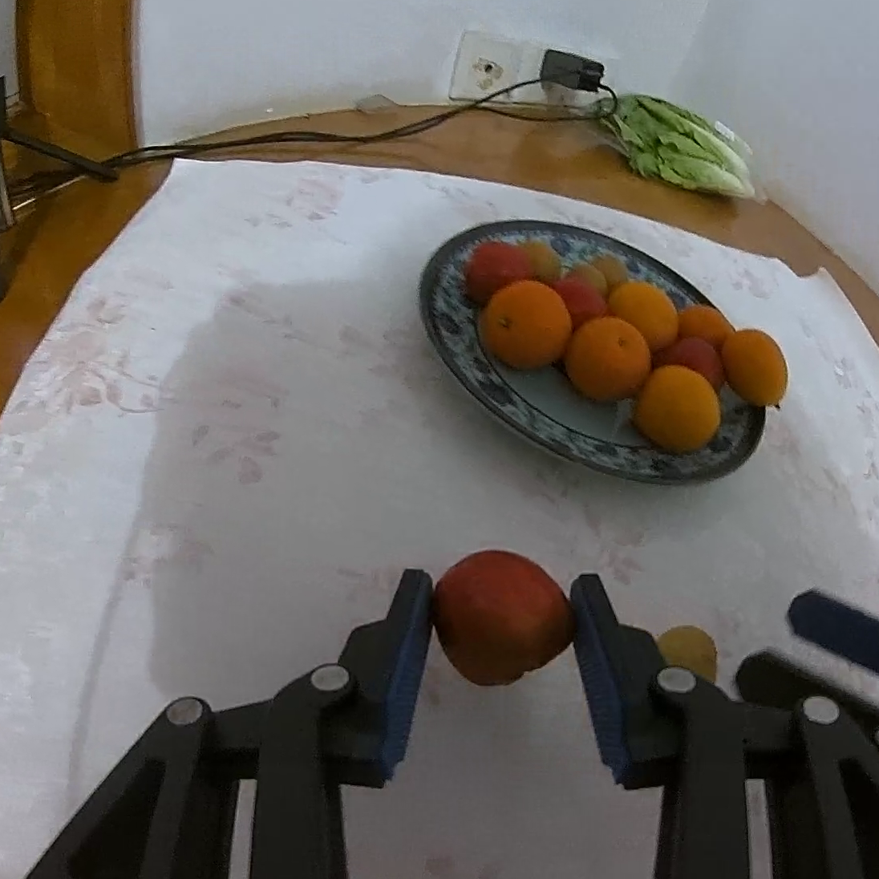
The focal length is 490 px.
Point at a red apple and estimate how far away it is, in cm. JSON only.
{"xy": [502, 617], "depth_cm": 10.3}
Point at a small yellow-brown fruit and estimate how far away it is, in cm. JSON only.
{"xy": [688, 650], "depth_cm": 13.6}
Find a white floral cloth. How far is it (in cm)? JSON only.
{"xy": [237, 473], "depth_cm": 15.1}
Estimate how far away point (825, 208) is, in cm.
52.3
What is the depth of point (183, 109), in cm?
27.8
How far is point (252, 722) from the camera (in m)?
0.07
